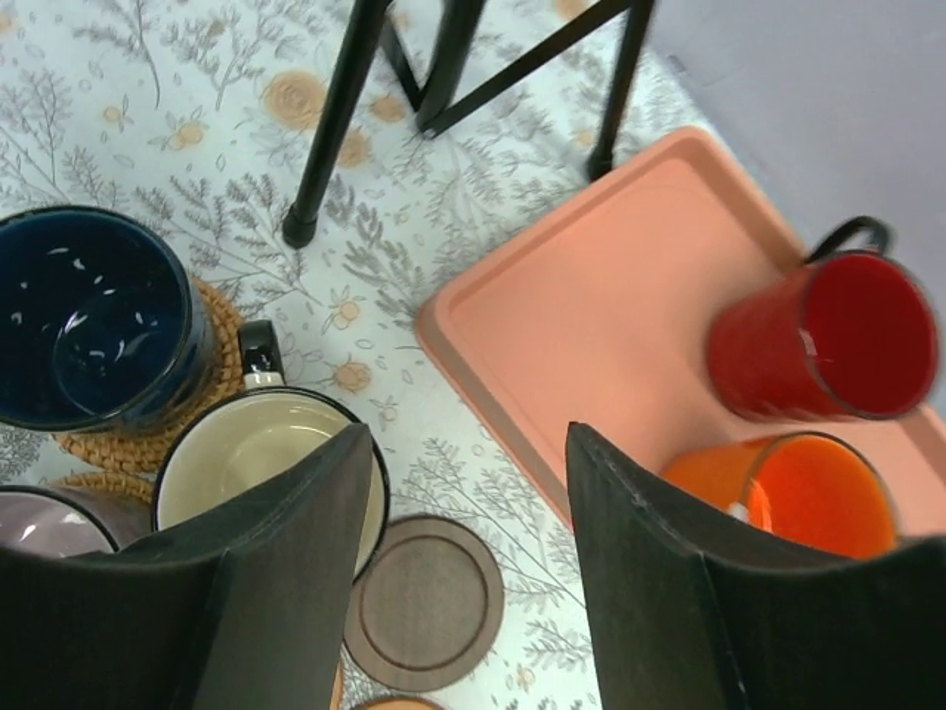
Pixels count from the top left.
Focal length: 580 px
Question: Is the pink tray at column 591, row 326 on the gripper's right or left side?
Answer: Right.

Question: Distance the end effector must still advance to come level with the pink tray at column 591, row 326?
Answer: About 163mm.

